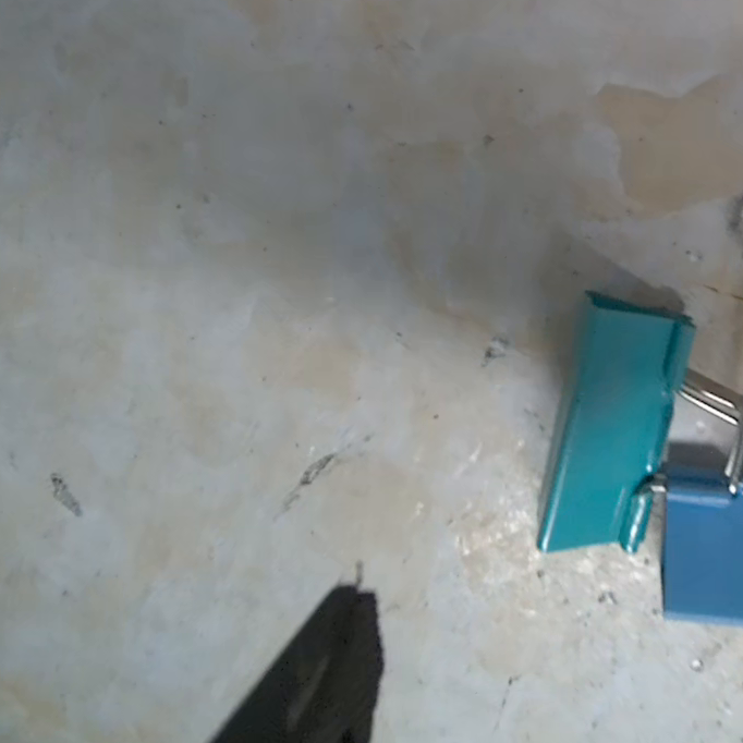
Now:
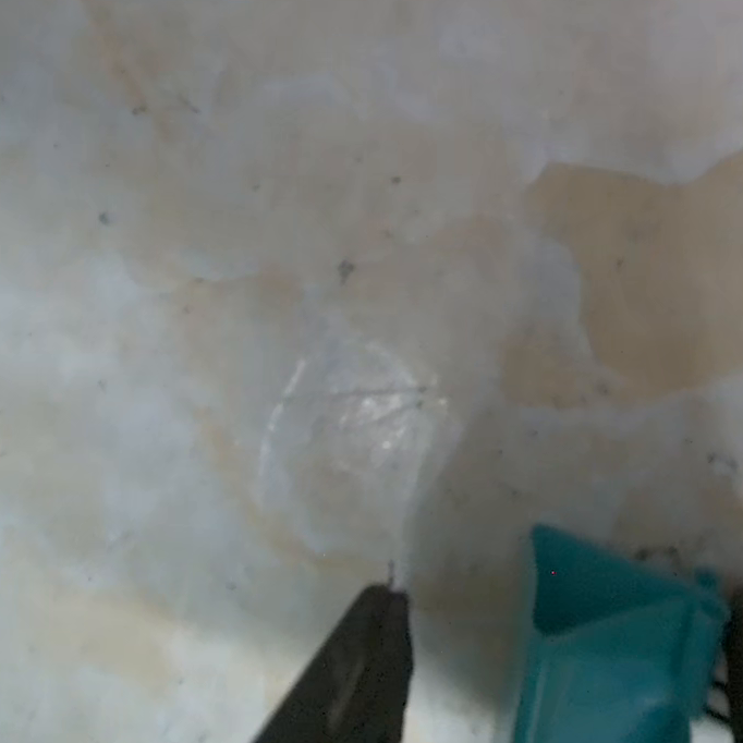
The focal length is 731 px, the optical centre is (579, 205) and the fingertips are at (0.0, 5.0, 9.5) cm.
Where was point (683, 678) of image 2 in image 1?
[669, 379]
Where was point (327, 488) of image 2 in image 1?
[464, 271]
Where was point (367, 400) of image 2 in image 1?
[493, 217]
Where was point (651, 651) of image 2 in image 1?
[650, 356]
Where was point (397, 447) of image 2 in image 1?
[508, 245]
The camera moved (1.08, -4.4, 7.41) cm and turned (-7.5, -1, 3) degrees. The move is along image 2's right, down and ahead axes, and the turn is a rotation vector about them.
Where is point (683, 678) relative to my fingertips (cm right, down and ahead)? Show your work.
In image 1: (669, 379)
Lens distortion: small
Corrected for the turn = (669, 379) rotated by (7.5, 1, -3) degrees = (686, 276)
Disparity in y = 276 − 678 = -402 px
Pixels from centre = 276 − 205 = 71 px
Depth = (focal length × move down − pixels from centre × move ahead) ÷ disparity = (731 × (-4.4) − 71 × 7.41) ÷ (-402) = (-3216.4 − 526.11) ÷ (-402) = -3742.51 ÷ (-402) = 9.3 cm
Right of the camera ≈ 1.3 cm
Down from the camera ≈ 5.7 cm
Offset = (right, down, depth) − fingertips = (1.3, 5.7, 9.3) − (0.0, 5.0, 9.5) = (1.3, 0.7, -0.2) cm
If I closed now, would that point be between the fingertips? yes
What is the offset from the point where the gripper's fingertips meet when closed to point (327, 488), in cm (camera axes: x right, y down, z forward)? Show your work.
In image 1: (464, 271)
Lens distortion: small
Corrected for the turn = (464, 271) rotated by (7.5, 1, -3) degrees = (479, 181)
Disparity in y = 181 − 488 = -307 px
Pixels from centre = 181 − 205 = -24 px
Depth = (focal length × move down − pixels from centre × move ahead) ÷ disparity = (731 × (-4.4) − (-24) × 7.41) ÷ (-307) = (-3216.4 − (-177.84)) ÷ (-307) = -3038.56 ÷ (-307) = 9.9 cm
Right of the camera ≈ -3.4 cm
Down from the camera ≈ 3.6 cm
Offset = (right, down, depth) − fingertips = (-3.4, 3.6, 9.9) − (0.0, 5.0, 9.5) = (-3.4, -1.4, 0.4) cm
If I closed now, would that point be between the fingertips? maybe
